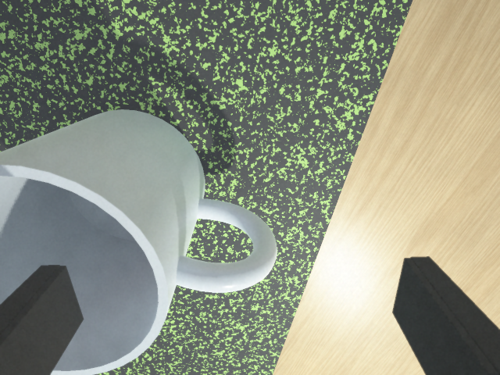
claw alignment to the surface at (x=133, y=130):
Left by 44 mm; up by 27 mm
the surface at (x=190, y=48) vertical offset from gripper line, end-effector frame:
Up by 58 mm
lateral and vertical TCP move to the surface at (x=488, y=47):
Right by 116 mm; up by 58 mm
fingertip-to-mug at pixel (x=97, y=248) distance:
113 mm
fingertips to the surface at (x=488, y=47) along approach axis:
96 mm
